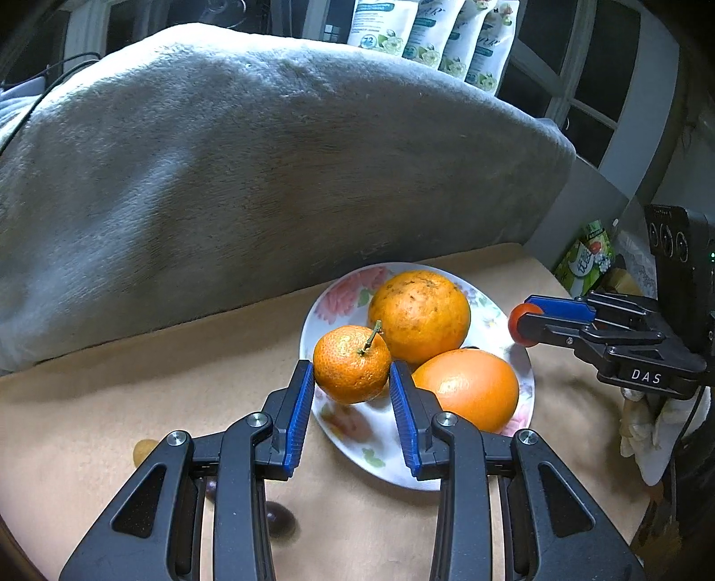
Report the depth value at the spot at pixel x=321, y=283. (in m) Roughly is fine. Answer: about 0.22 metres
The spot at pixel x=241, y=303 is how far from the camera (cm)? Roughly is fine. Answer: about 18 centimetres
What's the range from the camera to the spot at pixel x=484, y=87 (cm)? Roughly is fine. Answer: about 31 centimetres
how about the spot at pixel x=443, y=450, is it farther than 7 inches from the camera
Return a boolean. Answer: false
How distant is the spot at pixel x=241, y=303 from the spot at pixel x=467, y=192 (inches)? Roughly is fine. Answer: about 8 inches
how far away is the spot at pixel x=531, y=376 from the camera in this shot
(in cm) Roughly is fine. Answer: about 18 centimetres
